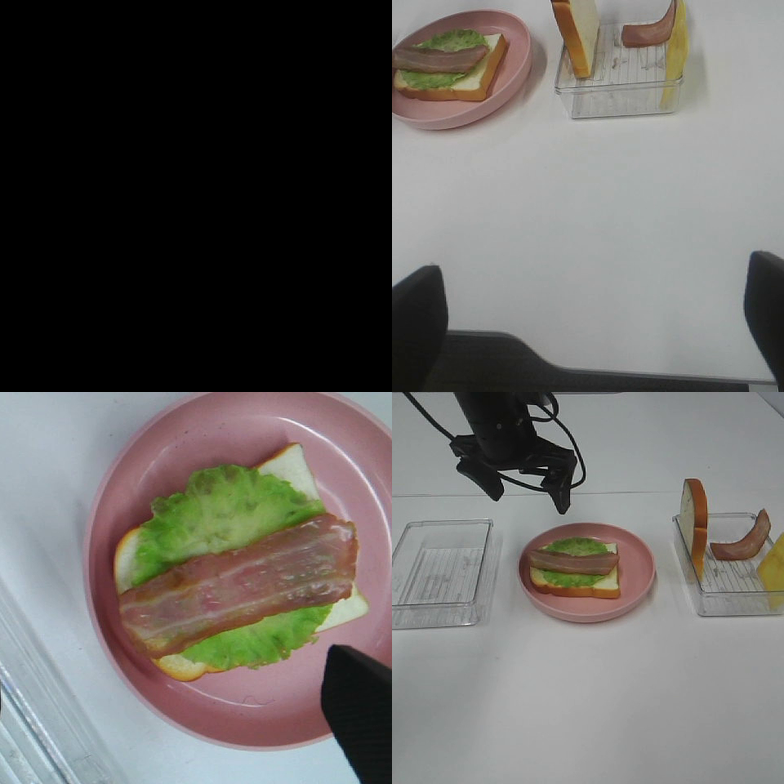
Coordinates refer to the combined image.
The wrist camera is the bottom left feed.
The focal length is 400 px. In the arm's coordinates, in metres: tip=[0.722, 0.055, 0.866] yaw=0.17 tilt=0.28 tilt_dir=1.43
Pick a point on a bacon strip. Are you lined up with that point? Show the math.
Bacon strip: at (240, 592)
Spot straight below the gripper: (141, 613)
Error right in the image ≈ 0.051 m
Error up in the image ≈ 0.012 m
Image right, in the arm's axes = (cos(yaw), sin(yaw)) = (cos(0.17), sin(0.17)) = (0.986, 0.169)
Image up, in the arm's axes = (-sin(yaw), cos(yaw)) = (-0.169, 0.986)
Move = error right × image right + error up × image up = 0.051 × (0.986, 0.169) + 0.012 × (-0.169, 0.986) = (0.048, 0.020) m
New position = tip + move = (0.722, 0.055) + (0.048, 0.020) = (0.770, 0.075) m
Length of the move = √(0.048² + 0.020²) = 0.052 m
Lined up (within 0.02 m)? 0.052 ≥ 0.02, so no
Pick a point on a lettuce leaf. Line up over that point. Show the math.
Lettuce leaf: at (228, 506)
Spot straight below the gripper: (141, 613)
Error right in the image ≈ 0.047 m
Error up in the image ≈ 0.058 m
Image right, in the arm's axes = (cos(yaw), sin(yaw)) = (cos(0.17), sin(0.17)) = (0.986, 0.169)
Image up, in the arm's axes = (-sin(yaw), cos(yaw)) = (-0.169, 0.986)
Move = error right × image right + error up × image up = 0.047 × (0.986, 0.169) + 0.058 × (-0.169, 0.986) = (0.037, 0.065) m
New position = tip + move = (0.722, 0.055) + (0.037, 0.065) = (0.759, 0.120) m
Length of the move = √(0.037² + 0.065²) = 0.075 m
Lined up already (within 0.02 m)? 0.075 ≥ 0.02, so no
